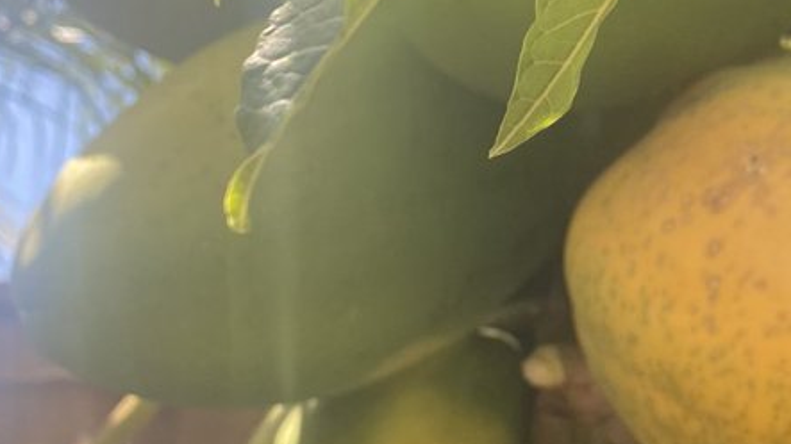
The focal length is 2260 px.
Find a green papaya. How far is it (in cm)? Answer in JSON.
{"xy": [313, 238], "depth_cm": 65.1}
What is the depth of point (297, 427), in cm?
76.9
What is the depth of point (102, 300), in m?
0.666
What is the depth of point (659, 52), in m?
0.632
